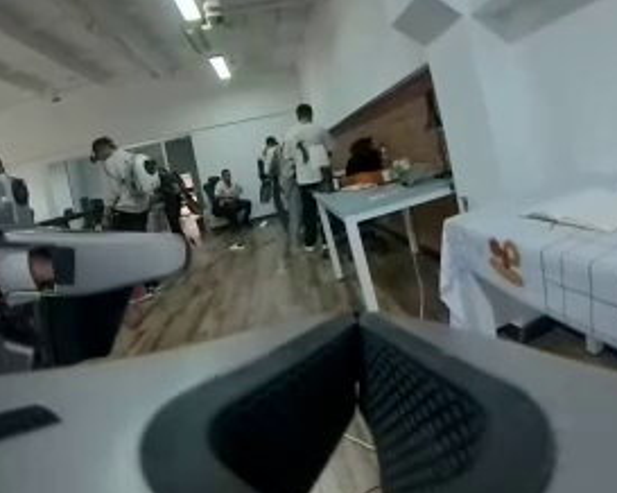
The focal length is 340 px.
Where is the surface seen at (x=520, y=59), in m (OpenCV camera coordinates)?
(0.865, -0.722, 1.068)

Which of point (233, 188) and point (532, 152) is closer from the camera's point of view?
point (532, 152)

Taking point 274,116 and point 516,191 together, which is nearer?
point 516,191

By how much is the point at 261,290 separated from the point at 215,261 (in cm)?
164.6

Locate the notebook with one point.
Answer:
(597,211)

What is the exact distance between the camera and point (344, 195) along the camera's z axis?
217.6 cm

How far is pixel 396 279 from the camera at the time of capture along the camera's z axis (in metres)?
2.567

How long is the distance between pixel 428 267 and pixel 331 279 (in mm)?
841

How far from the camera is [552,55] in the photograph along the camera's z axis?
0.906 meters

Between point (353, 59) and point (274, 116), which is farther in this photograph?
point (274, 116)

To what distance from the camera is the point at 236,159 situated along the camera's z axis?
5926 millimetres

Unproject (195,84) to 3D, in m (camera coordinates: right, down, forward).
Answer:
(-2.139, -2.797, 5.633)

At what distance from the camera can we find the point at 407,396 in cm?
8.8

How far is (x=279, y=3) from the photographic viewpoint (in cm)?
308.7

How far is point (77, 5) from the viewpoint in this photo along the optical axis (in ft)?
10.016

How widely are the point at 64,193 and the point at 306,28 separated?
530.1cm

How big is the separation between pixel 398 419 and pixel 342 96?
3.821 meters

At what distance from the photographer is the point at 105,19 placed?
11.681 ft
